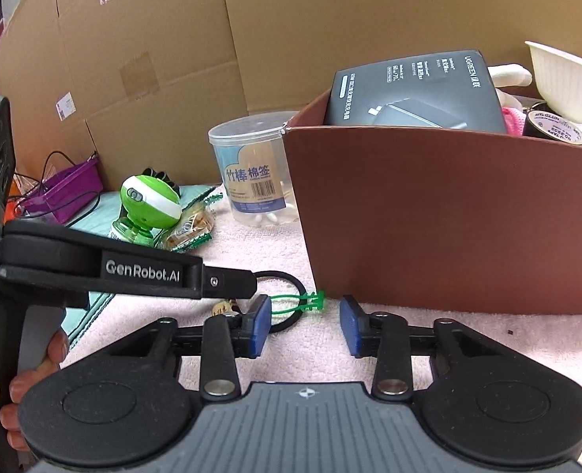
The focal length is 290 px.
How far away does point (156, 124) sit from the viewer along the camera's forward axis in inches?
14.60

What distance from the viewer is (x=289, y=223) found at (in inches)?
10.00

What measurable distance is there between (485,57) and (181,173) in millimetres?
409

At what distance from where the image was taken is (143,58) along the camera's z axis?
31.0 cm

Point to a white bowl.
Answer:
[571,81]

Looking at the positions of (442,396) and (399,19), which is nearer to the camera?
(442,396)

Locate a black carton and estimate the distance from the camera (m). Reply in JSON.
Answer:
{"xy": [413, 93], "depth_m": 0.136}

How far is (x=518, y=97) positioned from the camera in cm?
17.7

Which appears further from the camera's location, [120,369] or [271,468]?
[120,369]

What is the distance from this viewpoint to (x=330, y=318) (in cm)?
16.8

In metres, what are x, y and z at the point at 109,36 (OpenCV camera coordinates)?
(-0.272, -0.289, 0.297)

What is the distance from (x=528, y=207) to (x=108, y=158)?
22.41 inches

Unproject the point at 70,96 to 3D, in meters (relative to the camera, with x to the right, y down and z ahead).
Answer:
(-0.412, -0.253, 0.386)

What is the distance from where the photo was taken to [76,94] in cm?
38.0

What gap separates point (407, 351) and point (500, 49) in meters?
0.276

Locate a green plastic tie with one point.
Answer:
(318,300)

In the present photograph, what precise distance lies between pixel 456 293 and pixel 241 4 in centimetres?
32.5

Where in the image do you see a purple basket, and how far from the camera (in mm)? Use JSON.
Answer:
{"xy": [62, 192], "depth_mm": 395}

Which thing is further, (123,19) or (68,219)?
(68,219)

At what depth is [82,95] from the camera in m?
0.377

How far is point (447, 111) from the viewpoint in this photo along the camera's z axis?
0.398 ft

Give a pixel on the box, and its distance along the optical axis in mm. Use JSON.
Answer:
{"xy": [457, 219], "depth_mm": 112}
